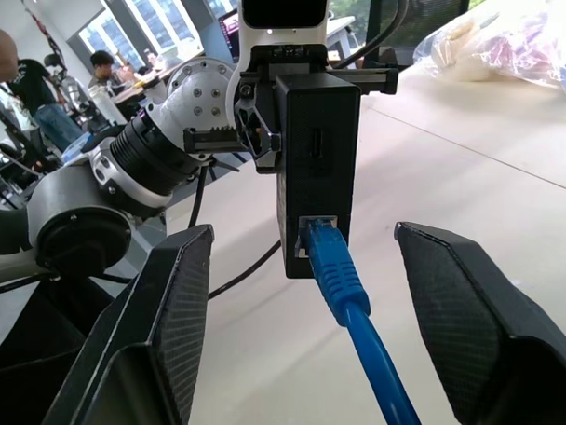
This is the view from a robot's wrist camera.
Prompt: The point at (141, 166) — depth in millimeters? Format: JSON
Response: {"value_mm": 258}

Prompt: From where this photo was taken, how far away is the point at (463, 304) in millimeters? Format: JSON
Response: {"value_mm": 69}

Prompt: Say which is nearer to the lens: the point at (163, 369) or the point at (192, 162). Format: JSON
Response: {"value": "point at (163, 369)"}

Prompt: I'd like to know how much farther the point at (198, 65) is than the point at (185, 397) from where the camera is. Give it in millimeters. Format: JSON
Response: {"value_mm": 173}

